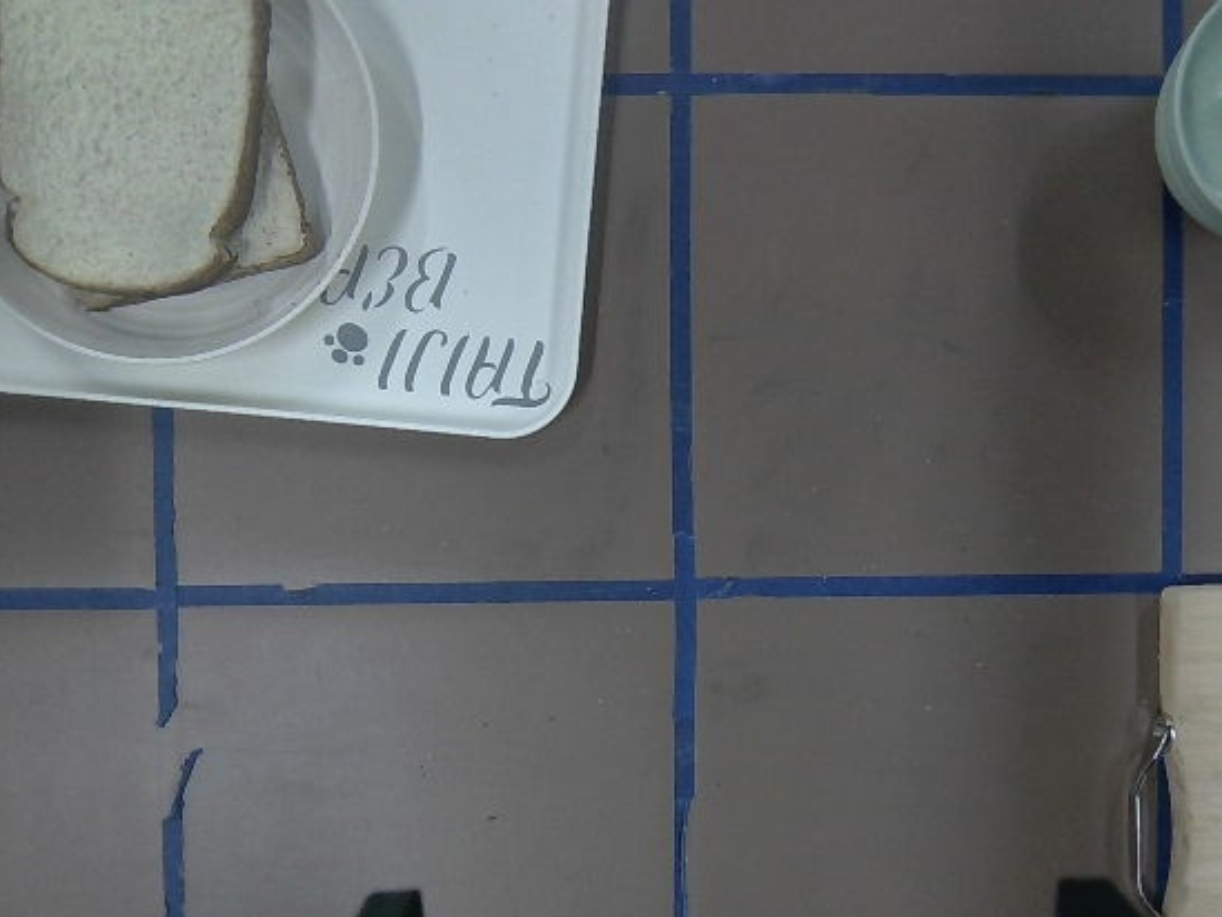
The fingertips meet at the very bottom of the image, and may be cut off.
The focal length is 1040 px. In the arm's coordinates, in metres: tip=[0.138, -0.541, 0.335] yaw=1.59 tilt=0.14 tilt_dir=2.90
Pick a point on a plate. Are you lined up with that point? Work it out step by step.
Plate: at (319, 76)
Where the gripper would land: (661, 671)
Gap right in the picture ≈ -0.152 m
Gap up in the picture ≈ 0.280 m
Picture right, in the arm's axes = (cos(yaw), sin(yaw)) = (cos(1.59), sin(1.59)) = (-0.019, 1.000)
Picture up, in the arm's axes = (-sin(yaw), cos(yaw)) = (-1.000, -0.019)
Move = gap right × picture right + gap up × picture up = -0.152 × (-0.019, 1.000) + 0.280 × (-1.000, -0.019) = (-0.277, -0.157) m
Target = tip + move = (0.138, -0.541) + (-0.277, -0.157) = (-0.139, -0.698) m
Distance to move = √((-0.277)² + (-0.157)²) = 0.318 m
Lined up (within 0.02 m)? 0.318 ≥ 0.02, so no
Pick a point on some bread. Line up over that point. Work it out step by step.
Bread: at (130, 99)
Where the gripper would land: (661, 671)
Gap right in the picture ≈ -0.217 m
Gap up in the picture ≈ 0.250 m
Picture right, in the arm's axes = (cos(yaw), sin(yaw)) = (cos(1.59), sin(1.59)) = (-0.019, 1.000)
Picture up, in the arm's axes = (-sin(yaw), cos(yaw)) = (-1.000, -0.019)
Move = gap right × picture right + gap up × picture up = -0.217 × (-0.019, 1.000) + 0.250 × (-1.000, -0.019) = (-0.246, -0.222) m
Target = tip + move = (0.138, -0.541) + (-0.246, -0.222) = (-0.108, -0.763) m
Distance to move = √((-0.246)² + (-0.222)²) = 0.331 m
Already lined up (within 0.02 m)? 0.331 ≥ 0.02, so no
